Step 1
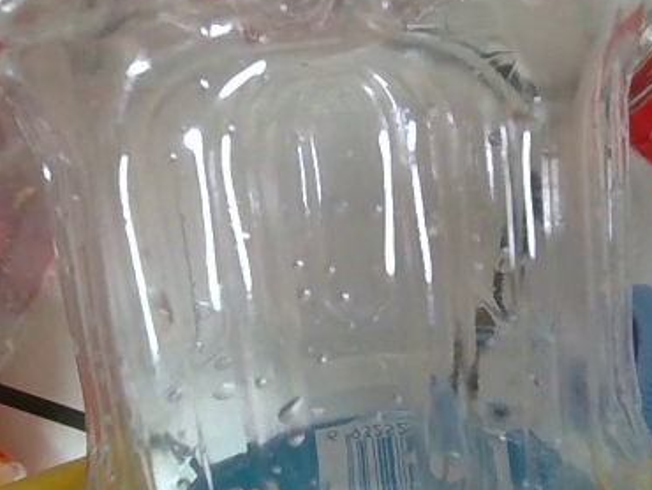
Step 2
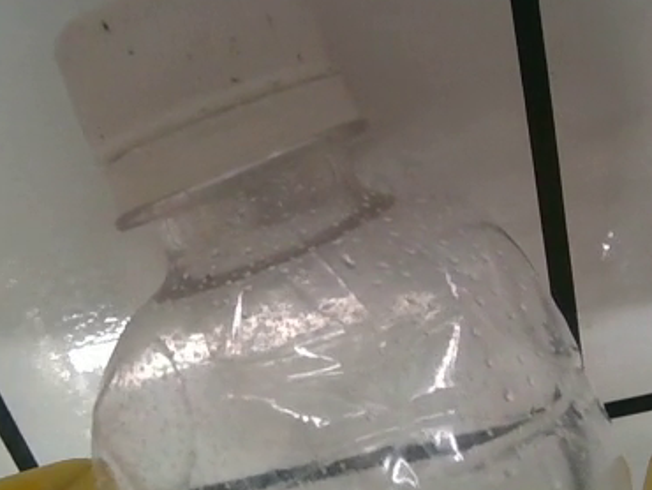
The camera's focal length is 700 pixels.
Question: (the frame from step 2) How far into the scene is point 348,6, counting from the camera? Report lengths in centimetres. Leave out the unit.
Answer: 9.7

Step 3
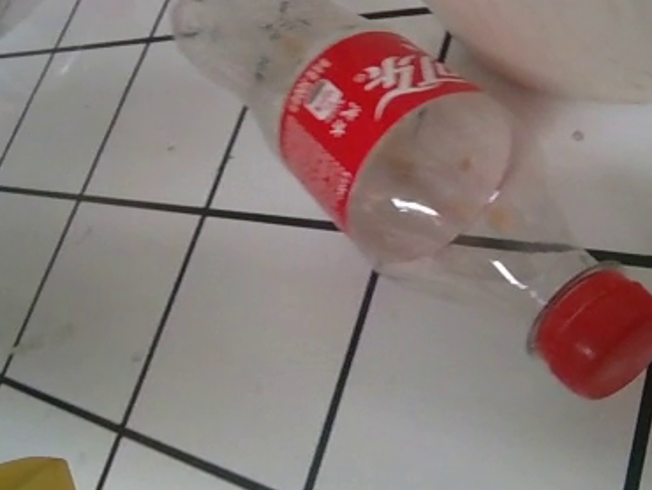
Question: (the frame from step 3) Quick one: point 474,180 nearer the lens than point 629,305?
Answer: no

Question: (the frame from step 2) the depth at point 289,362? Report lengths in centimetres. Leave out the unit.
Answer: 9.6

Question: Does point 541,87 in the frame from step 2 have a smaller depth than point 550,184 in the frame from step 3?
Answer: yes

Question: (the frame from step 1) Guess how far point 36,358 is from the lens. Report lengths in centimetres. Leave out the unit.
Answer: 15.1

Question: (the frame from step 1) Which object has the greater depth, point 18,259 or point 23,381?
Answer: point 23,381

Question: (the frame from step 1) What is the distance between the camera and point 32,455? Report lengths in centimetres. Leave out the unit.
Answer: 15.3

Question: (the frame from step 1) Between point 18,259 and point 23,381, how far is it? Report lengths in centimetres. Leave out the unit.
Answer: 3.7

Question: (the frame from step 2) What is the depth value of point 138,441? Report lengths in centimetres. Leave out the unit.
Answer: 9.5

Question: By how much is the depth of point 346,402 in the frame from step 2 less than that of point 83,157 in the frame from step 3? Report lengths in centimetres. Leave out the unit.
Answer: 29.9

